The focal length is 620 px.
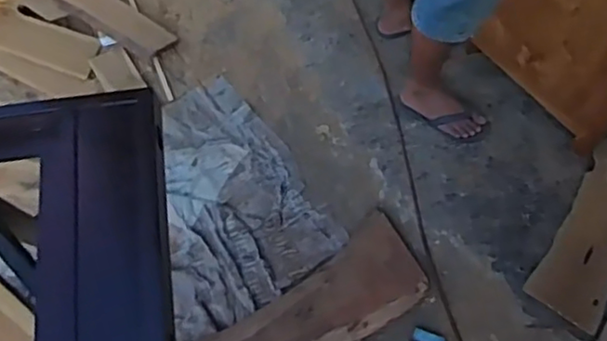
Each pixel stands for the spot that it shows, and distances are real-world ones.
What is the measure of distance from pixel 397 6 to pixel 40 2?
99.1 centimetres

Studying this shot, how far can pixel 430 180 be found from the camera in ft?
5.09

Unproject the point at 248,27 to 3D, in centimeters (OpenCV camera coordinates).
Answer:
(-15.8, -42.5, 188.2)

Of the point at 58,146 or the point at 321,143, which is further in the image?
the point at 321,143

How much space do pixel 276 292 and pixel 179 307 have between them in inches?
9.41

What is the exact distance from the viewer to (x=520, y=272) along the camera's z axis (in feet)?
4.66

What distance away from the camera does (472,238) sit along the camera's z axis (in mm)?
1476

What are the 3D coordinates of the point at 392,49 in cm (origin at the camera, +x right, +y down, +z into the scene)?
(24.9, -33.4, 170.7)

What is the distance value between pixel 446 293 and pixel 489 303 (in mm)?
106

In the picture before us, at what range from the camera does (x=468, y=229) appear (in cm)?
148.4

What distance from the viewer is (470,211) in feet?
4.91

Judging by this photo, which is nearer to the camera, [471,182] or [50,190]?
[50,190]

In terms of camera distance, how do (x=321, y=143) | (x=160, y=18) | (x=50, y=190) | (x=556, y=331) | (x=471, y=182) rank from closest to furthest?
(x=50, y=190), (x=556, y=331), (x=471, y=182), (x=321, y=143), (x=160, y=18)

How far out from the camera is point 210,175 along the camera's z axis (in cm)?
169.4

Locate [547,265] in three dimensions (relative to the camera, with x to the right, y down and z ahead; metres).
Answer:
(0.582, 0.226, 1.422)

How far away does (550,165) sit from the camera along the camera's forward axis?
1.54m

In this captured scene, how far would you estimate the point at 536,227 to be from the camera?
58.31 inches

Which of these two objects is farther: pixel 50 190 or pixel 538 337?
pixel 538 337

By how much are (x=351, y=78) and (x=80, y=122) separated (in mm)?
993

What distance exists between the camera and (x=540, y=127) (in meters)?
1.57

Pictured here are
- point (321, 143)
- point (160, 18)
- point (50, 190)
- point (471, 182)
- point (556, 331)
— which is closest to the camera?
point (50, 190)

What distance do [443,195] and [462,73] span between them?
382 mm

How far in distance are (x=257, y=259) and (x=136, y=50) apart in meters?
0.69
